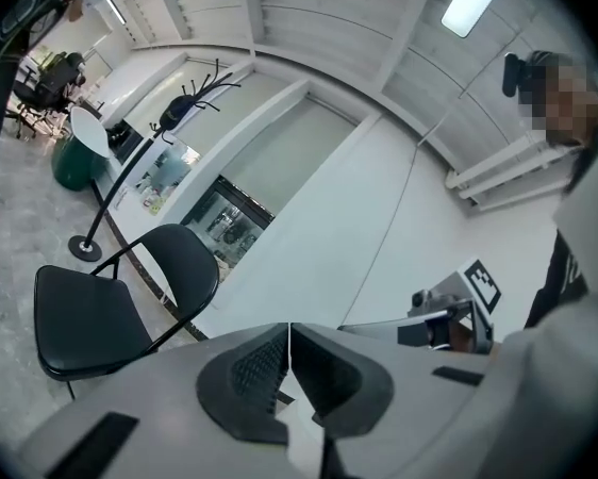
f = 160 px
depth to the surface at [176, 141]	140.4 cm
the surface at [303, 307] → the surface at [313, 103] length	208.3 cm
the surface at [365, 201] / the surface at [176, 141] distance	213.4 cm
